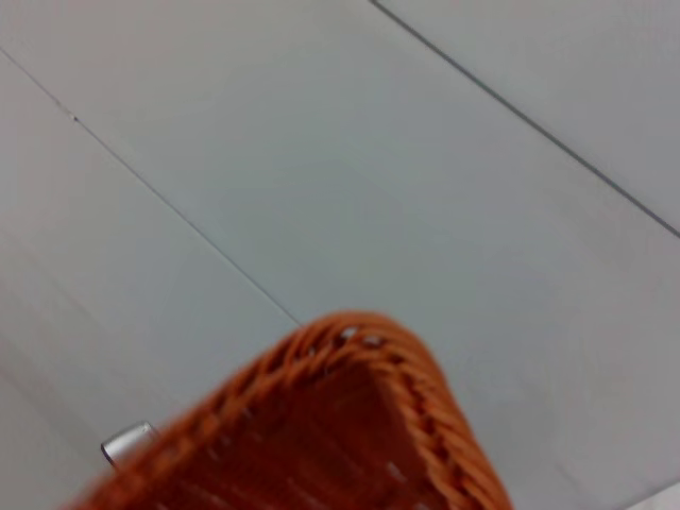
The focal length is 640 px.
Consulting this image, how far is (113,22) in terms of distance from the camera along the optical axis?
0.661 metres

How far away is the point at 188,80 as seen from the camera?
63.8cm

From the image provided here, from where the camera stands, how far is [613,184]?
48.3 centimetres

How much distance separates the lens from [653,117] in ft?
1.475

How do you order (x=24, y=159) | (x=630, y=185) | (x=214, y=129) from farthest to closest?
(x=24, y=159), (x=214, y=129), (x=630, y=185)

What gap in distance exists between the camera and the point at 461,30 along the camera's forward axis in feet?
1.624

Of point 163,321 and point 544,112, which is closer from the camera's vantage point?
point 544,112

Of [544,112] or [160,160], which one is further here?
[160,160]

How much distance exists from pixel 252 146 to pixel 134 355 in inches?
14.31

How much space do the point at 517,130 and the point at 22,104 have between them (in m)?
0.601

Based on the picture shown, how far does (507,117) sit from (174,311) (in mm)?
458

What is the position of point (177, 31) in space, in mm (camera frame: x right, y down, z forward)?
(-163, -217, 624)

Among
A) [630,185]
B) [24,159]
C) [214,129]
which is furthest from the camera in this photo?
[24,159]

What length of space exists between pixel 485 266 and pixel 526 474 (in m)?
0.212

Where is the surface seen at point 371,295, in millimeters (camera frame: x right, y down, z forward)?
(23, 38, 621)

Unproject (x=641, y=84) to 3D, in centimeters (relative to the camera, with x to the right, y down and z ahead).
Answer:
(20.1, -11.8, 44.4)

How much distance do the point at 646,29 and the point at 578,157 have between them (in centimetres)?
9.9

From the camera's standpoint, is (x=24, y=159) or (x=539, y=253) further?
(x=24, y=159)

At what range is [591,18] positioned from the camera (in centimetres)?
44.3

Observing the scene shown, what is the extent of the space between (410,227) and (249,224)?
0.183m

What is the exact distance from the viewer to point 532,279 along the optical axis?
21.17 inches

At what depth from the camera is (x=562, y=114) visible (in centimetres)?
47.9

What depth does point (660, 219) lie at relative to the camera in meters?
0.479
